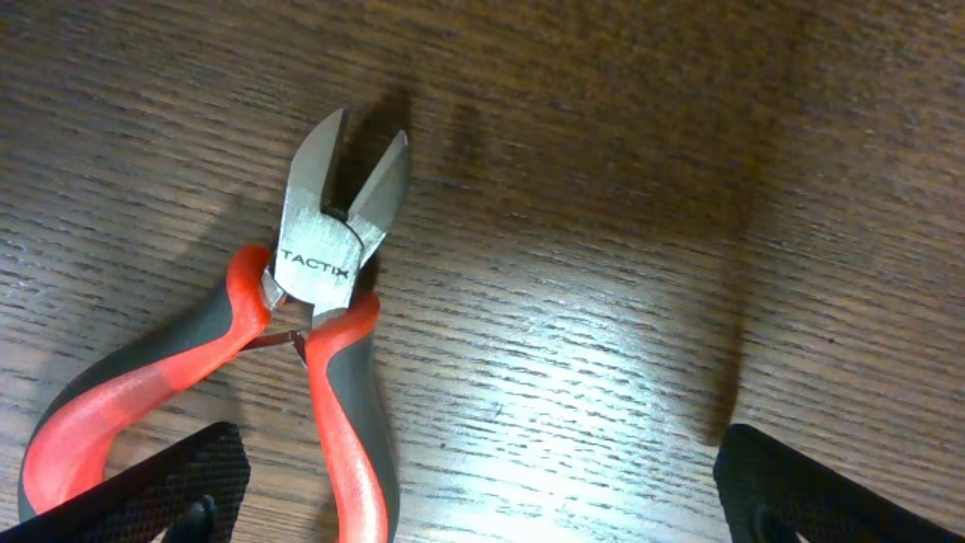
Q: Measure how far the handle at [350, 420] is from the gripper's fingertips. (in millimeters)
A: 26
